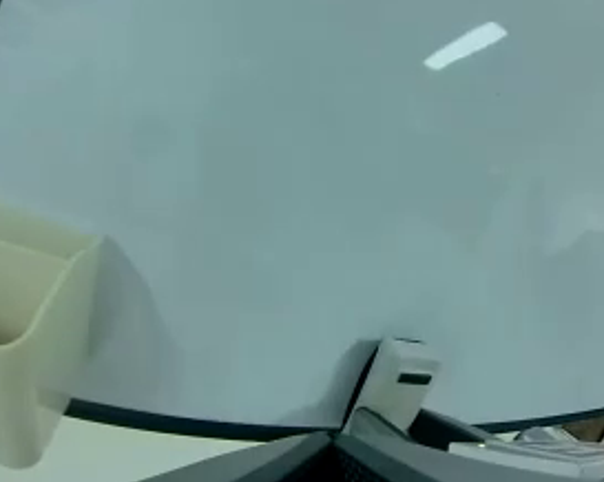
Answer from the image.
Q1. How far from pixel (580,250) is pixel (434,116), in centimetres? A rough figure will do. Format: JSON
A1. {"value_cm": 26}

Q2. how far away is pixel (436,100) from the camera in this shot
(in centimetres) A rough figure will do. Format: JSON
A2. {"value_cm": 26}

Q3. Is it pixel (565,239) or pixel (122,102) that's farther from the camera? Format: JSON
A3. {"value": "pixel (565,239)"}

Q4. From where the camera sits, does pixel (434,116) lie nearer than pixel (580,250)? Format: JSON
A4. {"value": true}

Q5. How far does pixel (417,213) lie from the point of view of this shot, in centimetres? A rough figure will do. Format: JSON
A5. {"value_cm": 28}

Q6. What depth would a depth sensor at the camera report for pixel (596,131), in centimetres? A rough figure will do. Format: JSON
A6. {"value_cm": 29}

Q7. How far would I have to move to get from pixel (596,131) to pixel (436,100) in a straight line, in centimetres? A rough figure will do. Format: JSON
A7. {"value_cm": 22}

